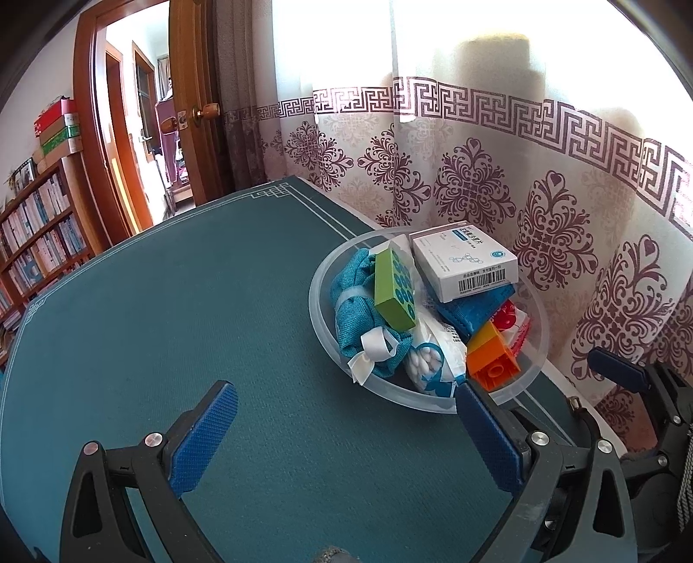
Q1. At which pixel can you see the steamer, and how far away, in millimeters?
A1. not found

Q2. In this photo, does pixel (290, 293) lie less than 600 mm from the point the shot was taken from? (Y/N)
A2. Y

